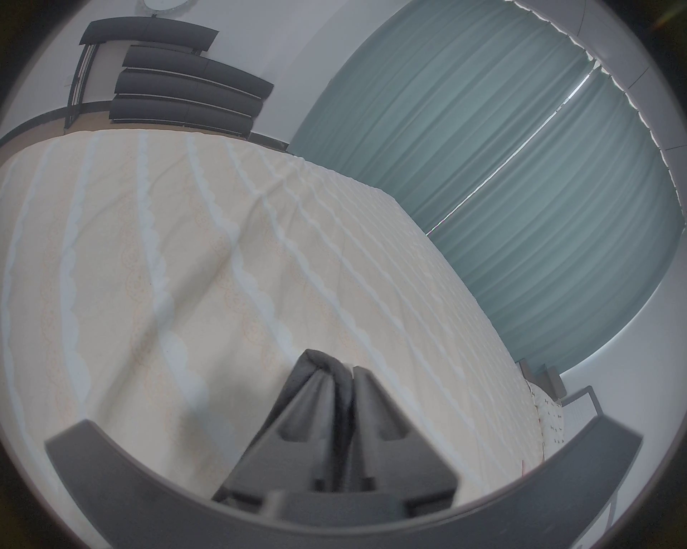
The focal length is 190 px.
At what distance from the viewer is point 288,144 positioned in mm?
1699

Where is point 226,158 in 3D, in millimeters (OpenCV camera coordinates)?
(-192, -193, 246)

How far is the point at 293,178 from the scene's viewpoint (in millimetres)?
348

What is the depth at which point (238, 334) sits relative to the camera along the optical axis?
0.406ft

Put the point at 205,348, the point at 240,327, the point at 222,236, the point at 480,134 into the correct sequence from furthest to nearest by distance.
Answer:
the point at 480,134 → the point at 222,236 → the point at 240,327 → the point at 205,348

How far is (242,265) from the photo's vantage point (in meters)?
0.161

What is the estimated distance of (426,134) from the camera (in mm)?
1086

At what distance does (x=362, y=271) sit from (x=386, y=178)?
1308 millimetres

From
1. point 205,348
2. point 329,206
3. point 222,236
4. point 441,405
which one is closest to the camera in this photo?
point 205,348

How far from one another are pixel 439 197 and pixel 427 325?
1175mm

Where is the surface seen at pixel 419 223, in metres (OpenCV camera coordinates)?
(0.558, -0.375, 1.275)

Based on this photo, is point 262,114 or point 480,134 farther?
point 262,114

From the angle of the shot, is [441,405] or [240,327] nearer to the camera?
[240,327]

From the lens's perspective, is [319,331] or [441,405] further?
[441,405]

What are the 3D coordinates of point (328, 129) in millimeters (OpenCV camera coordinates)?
(-128, -1346, 1452)

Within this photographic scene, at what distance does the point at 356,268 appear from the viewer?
0.285 metres

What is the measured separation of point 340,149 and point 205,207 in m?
1.654

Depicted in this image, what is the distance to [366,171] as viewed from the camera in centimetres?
139.1

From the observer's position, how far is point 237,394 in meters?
0.098

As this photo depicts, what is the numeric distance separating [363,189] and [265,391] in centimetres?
72.3

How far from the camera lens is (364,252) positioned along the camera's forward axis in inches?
13.19

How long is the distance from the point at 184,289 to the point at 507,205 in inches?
60.10

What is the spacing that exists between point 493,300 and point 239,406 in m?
1.538
